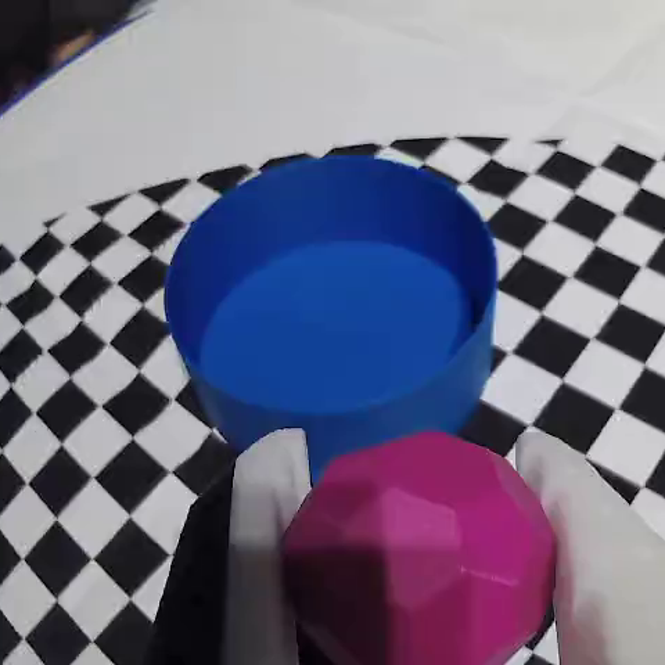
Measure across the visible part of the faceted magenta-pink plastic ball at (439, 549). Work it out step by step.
True size ≈ 3.3 cm
Edges: (284, 549), (553, 549)
Apparent size = 553 - 284 = 269 px
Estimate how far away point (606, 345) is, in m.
0.250
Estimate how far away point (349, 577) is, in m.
0.081
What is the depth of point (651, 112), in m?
0.332
